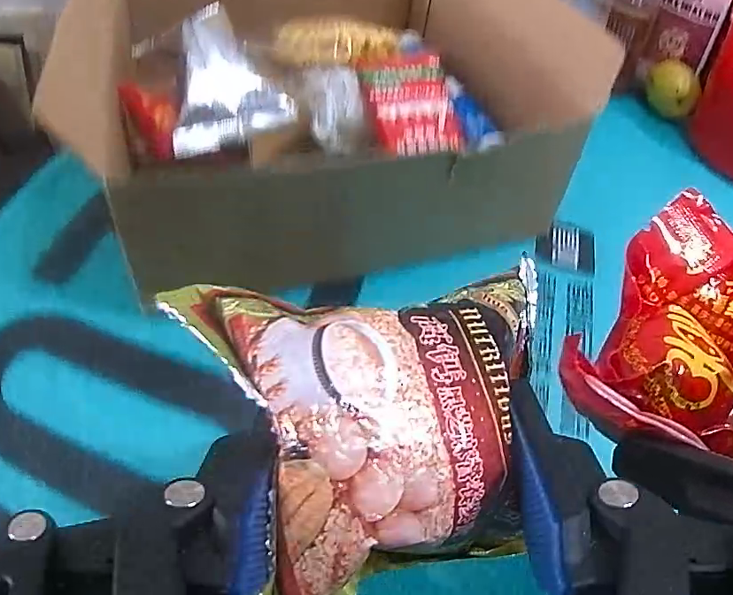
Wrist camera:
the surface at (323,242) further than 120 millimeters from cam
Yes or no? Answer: yes
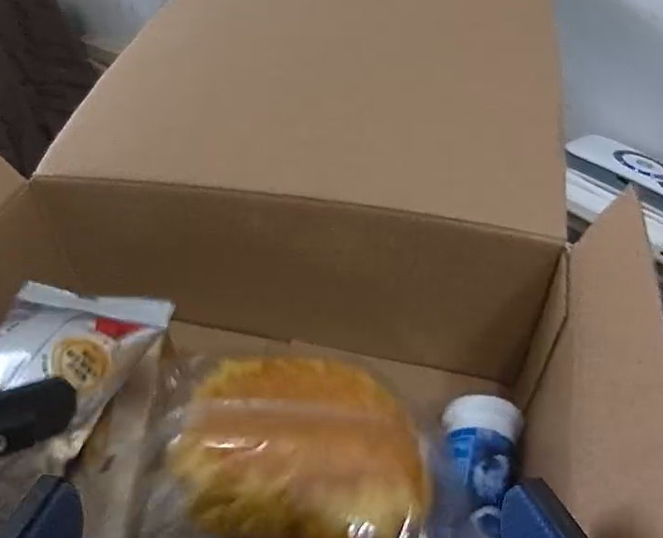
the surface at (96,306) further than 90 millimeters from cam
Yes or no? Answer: yes
